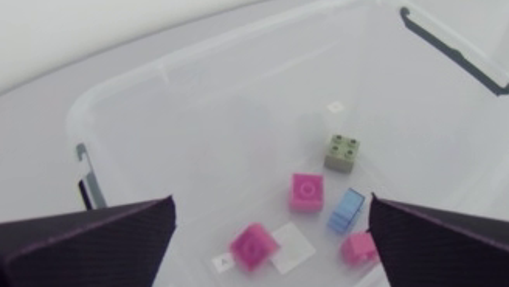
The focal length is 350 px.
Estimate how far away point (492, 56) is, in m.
0.539
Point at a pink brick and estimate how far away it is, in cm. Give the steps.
Position in the image: (252, 247)
Edge pixels: (239, 235), (266, 262)
Apparent size = sqrt((266 - 239)^2 + (262 - 235)^2) = 38 px
Physical size: about 3.3 cm
Depth = focal length * physical size / apparent size = 350 * 3.3 / 38 = 30.4 cm
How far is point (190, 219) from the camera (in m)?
0.329
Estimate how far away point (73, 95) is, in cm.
43.5
